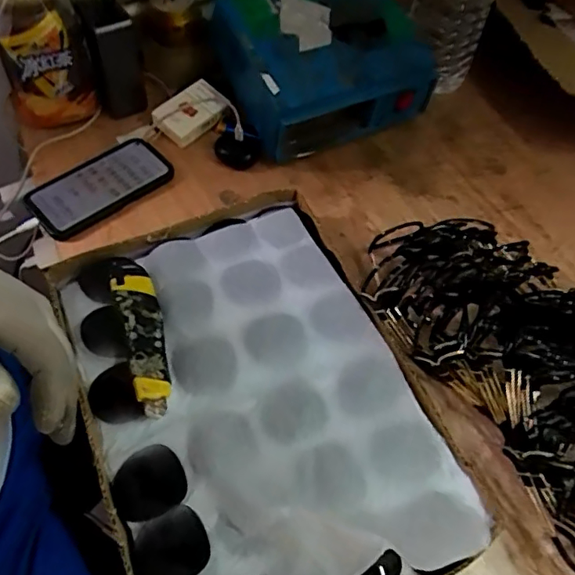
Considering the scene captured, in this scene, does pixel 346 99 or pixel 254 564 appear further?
pixel 346 99

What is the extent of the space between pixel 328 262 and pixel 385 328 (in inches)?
3.72

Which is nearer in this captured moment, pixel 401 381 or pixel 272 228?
pixel 401 381

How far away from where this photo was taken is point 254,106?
0.684m

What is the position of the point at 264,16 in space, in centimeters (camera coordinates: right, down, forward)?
(-2.8, -33.4, 67.3)

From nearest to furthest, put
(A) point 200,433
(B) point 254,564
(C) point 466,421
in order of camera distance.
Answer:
(B) point 254,564 → (A) point 200,433 → (C) point 466,421

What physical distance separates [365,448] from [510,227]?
37.0 cm

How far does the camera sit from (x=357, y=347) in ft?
1.687

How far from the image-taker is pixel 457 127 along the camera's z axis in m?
0.801

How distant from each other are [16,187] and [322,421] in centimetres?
50.2

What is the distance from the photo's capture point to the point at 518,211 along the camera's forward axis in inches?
27.76

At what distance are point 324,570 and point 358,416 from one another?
0.435 feet

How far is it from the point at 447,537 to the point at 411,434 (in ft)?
0.304

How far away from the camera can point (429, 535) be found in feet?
1.317

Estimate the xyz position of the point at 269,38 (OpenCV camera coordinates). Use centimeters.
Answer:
(-2.1, -29.8, 65.5)

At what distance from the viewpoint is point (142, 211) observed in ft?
2.106

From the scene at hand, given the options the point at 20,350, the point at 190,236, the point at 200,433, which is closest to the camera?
the point at 20,350

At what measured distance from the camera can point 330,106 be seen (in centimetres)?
64.1

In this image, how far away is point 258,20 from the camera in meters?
0.667

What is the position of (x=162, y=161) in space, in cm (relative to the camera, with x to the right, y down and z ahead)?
(-15.4, -15.5, 67.3)

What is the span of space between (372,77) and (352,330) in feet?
1.117

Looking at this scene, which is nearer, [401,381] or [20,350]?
[20,350]

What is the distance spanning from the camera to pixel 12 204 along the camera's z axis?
0.705 m
